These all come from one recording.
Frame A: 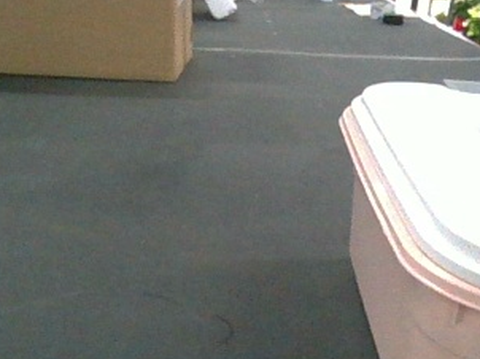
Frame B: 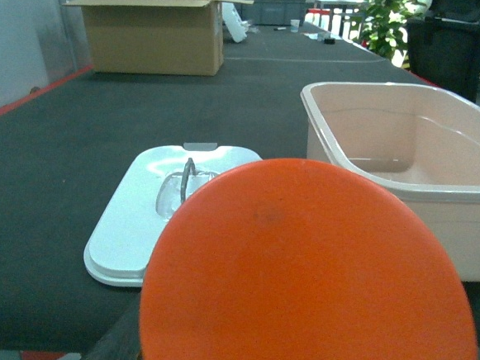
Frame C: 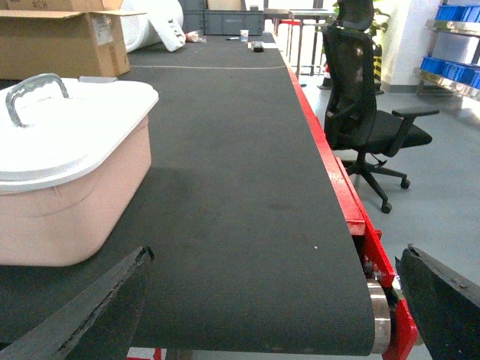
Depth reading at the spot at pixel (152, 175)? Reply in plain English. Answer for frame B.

About 56 centimeters.

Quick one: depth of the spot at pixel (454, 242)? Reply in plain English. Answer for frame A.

I'd say 31 centimeters.

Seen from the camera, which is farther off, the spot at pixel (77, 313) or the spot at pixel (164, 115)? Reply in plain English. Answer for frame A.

It's the spot at pixel (164, 115).

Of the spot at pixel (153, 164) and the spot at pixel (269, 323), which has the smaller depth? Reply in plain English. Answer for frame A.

Pretty sure it's the spot at pixel (269, 323).

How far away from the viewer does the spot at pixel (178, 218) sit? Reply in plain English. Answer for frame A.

I'd estimate 70 centimeters.

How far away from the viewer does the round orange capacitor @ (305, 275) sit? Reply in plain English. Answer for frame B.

Maybe 7 centimeters.

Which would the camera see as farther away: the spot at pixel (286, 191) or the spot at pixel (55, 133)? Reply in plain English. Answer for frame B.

Probably the spot at pixel (55, 133).

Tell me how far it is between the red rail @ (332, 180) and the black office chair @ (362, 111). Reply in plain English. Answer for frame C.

Estimated: 122 centimeters.

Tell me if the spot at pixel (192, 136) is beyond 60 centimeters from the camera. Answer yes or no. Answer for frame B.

yes

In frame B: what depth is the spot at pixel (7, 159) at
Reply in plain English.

Looks like 63 centimeters.

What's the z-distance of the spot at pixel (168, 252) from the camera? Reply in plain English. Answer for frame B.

Around 7 centimeters.

